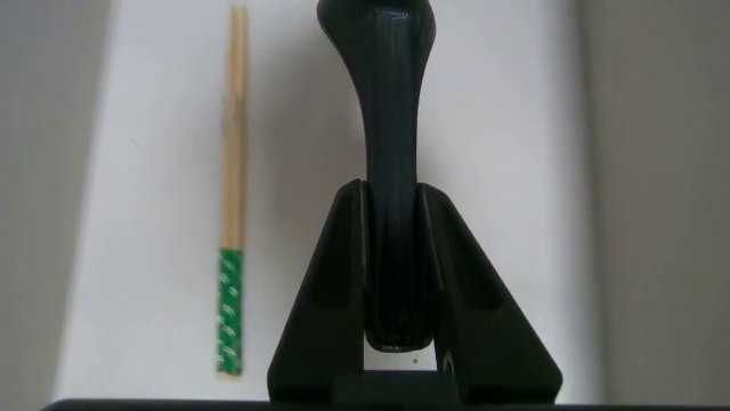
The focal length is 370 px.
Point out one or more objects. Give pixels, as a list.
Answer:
- black spoon [388,171]

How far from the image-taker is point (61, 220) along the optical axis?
21.9cm

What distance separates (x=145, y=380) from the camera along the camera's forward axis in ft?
0.71

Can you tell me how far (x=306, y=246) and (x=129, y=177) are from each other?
0.12m

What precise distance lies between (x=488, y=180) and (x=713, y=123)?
0.11 meters

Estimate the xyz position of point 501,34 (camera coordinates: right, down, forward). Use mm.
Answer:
(90, -110, 243)

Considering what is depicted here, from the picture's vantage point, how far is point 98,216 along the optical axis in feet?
0.77

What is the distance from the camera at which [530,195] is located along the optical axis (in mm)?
242

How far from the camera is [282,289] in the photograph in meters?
0.23

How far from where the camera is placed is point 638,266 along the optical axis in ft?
0.65

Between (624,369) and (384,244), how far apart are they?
0.18m

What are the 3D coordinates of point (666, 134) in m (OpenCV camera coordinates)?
(0.146, -0.033, 0.177)

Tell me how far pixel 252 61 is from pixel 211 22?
1.46 inches

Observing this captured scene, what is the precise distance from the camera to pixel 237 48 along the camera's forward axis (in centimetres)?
26.0

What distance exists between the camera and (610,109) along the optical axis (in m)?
0.22
